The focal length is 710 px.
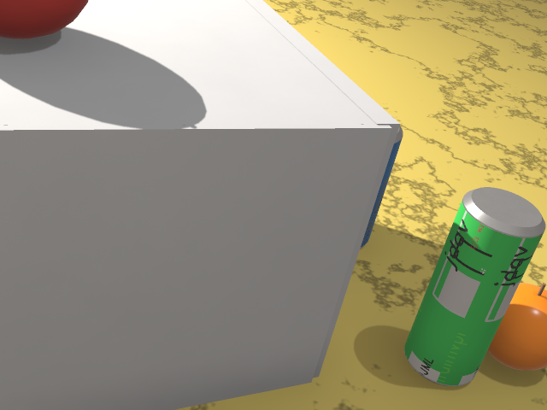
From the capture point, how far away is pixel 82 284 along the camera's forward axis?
345mm

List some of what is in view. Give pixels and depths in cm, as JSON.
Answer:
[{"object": "can", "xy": [473, 284], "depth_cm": 43.7}]

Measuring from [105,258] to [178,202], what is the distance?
0.142 ft

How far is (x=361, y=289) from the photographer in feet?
1.835

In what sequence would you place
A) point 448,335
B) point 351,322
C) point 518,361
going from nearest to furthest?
point 448,335 → point 518,361 → point 351,322

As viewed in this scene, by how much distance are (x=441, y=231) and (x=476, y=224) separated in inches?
9.46

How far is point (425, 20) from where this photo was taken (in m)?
1.291

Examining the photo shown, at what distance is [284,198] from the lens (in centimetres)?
36.5

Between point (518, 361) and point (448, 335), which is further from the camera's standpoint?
point (518, 361)

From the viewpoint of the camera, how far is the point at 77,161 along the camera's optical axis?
1.007ft

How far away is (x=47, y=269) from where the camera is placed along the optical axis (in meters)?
0.332

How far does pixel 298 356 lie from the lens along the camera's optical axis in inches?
17.44

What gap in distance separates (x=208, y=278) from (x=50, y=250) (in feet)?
0.276

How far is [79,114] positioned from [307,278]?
16.2 cm

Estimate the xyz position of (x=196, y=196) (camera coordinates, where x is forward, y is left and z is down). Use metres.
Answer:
(0.342, 0.037, -0.004)

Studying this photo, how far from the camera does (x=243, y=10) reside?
0.484m

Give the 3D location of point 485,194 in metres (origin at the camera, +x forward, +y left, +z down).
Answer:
(0.443, -0.133, -0.007)
